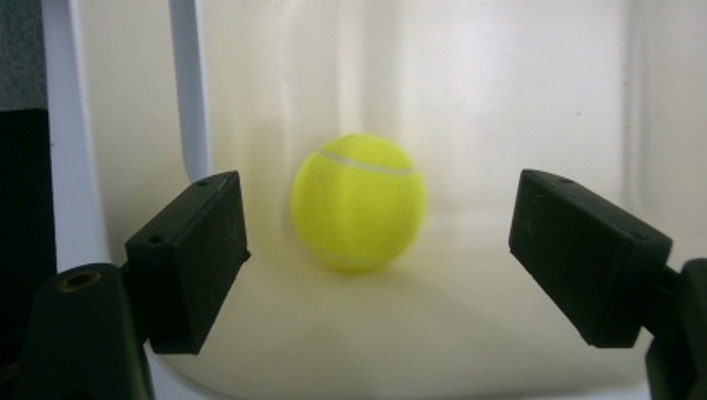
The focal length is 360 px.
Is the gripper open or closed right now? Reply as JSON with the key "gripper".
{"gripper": "open"}
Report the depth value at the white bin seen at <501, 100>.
Depth: 0.221 meters.
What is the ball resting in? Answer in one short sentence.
It is resting in a smooth, whitish plastic bin.
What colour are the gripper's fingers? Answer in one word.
Black
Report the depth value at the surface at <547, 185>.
Close to 0.094 meters.
